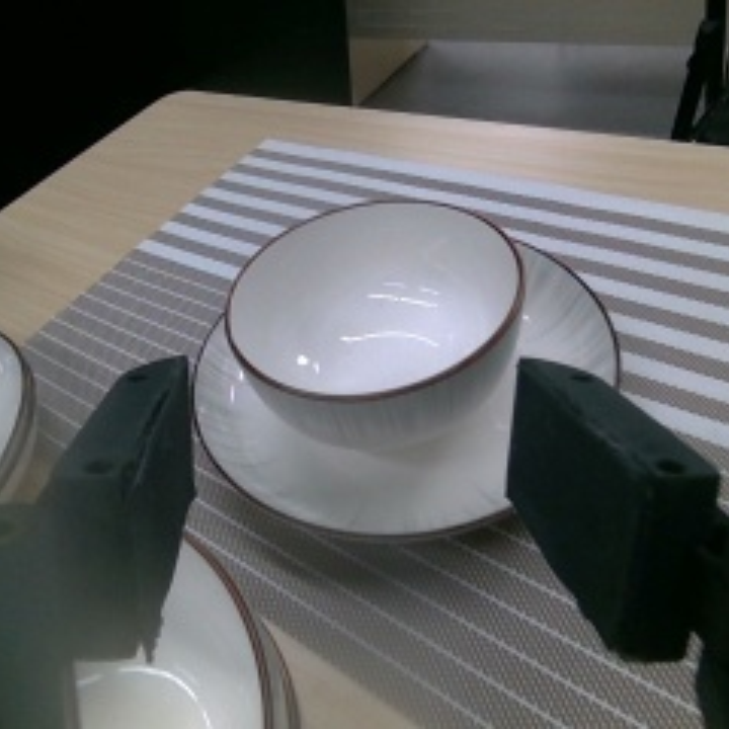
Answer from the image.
### Determine whether the bowl at pixel x=372, y=311 is narrower than 4.5 cm.
(a) Yes
(b) No
(b)

### Which of the white plate at pixel x=417, y=493 and the small white dish at pixel x=235, y=660 is at the front, depth-wise?
(a) the small white dish
(b) the white plate
(a)

